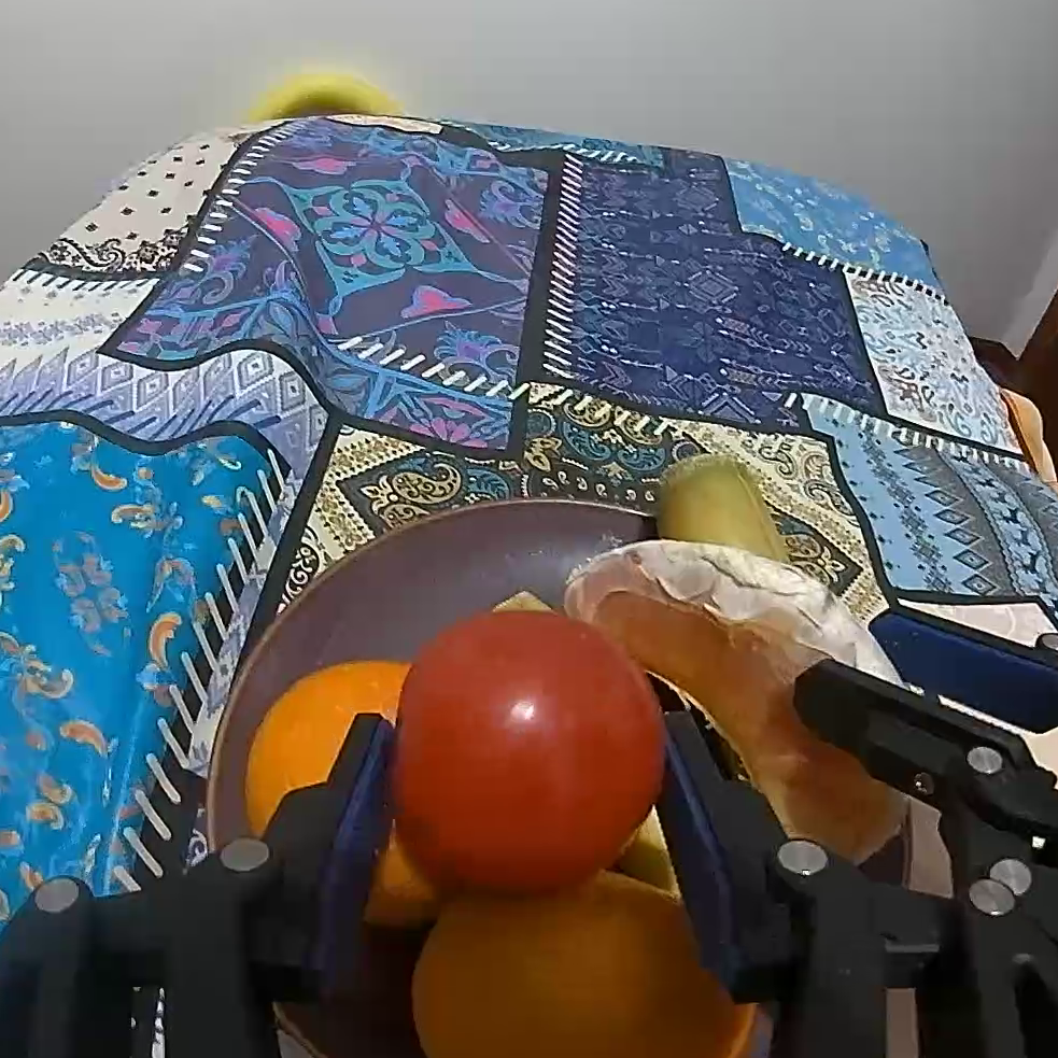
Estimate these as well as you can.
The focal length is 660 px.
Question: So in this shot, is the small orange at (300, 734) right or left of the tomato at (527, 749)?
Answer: left

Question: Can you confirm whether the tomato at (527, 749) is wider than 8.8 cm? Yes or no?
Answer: No

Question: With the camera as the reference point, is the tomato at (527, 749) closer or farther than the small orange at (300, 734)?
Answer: closer

